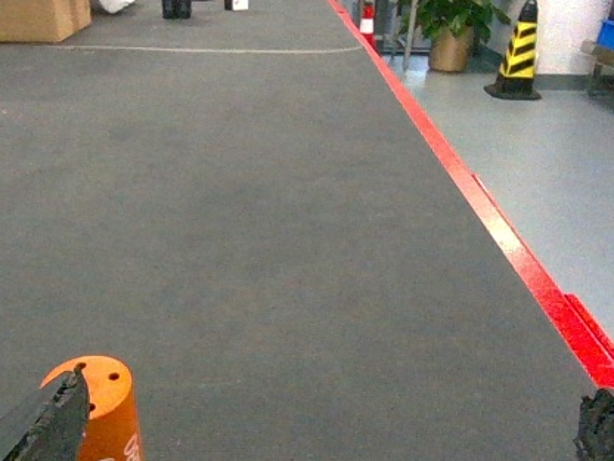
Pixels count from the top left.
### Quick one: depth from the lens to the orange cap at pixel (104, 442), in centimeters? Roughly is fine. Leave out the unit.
27

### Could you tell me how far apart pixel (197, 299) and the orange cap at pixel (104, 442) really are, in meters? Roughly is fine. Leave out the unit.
0.22

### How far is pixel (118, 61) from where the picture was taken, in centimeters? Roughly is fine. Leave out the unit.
125

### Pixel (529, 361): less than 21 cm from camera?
no

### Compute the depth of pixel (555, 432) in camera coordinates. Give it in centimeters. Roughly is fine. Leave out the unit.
38

